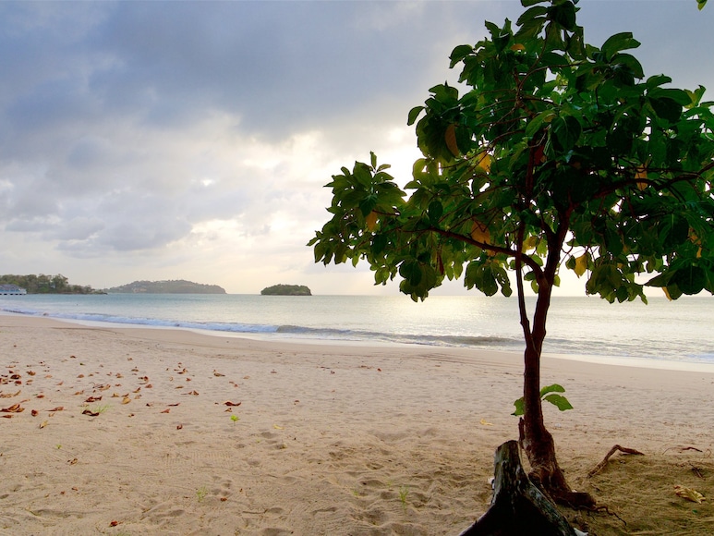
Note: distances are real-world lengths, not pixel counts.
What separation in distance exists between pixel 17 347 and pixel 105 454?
8.98 metres

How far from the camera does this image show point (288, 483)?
3.20 meters

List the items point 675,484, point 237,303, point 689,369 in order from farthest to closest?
point 237,303 → point 689,369 → point 675,484

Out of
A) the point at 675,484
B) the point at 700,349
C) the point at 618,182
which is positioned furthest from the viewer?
the point at 700,349

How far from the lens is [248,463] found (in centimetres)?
358

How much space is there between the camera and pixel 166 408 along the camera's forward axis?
17.2 feet

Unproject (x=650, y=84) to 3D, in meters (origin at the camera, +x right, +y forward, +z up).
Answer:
(0.95, 1.52, 0.60)

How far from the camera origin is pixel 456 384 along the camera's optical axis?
8416 mm

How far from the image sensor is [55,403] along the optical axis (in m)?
5.03

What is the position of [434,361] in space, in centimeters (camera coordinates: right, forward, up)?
(202, 1195, -251)

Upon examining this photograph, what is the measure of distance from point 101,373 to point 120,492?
537cm

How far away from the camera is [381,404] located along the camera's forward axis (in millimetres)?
6353

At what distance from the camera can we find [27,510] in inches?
99.1

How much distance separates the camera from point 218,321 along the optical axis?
3388 cm

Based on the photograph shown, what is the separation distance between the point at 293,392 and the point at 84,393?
9.83 ft

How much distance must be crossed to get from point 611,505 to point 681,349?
20.3 m

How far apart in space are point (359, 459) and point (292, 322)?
30.3 meters

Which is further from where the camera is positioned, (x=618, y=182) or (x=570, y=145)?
(x=618, y=182)

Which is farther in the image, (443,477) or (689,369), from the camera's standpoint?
(689,369)

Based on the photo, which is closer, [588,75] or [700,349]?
[588,75]

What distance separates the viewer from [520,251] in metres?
2.70

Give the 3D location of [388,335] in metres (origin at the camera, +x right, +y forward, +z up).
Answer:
(1.52, 22.77, -3.45)

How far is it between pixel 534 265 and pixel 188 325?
1052 inches
